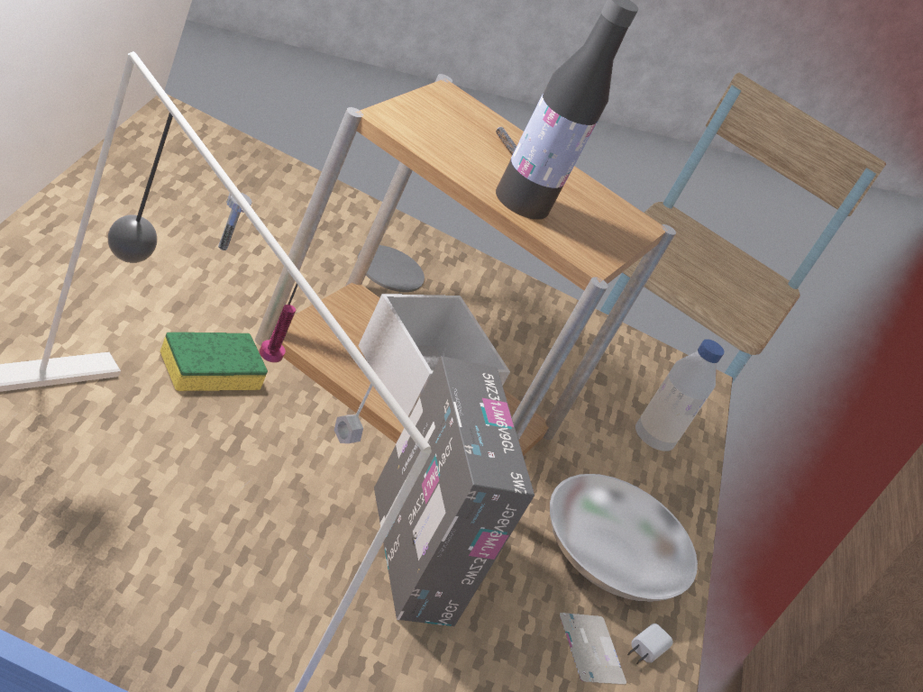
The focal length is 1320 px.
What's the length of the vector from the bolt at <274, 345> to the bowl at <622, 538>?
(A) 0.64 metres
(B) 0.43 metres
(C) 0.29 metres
(A)
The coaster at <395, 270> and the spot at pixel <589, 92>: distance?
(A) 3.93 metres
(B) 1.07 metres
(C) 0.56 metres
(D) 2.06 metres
(C)
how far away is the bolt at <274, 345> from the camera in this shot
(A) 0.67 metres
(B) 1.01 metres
(B)
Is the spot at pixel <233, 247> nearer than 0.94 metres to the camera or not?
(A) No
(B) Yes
(A)
